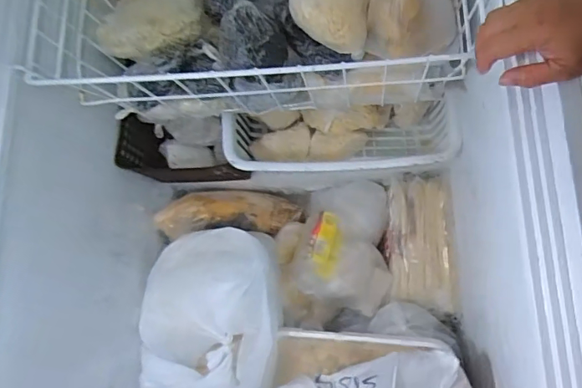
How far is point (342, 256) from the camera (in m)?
0.823
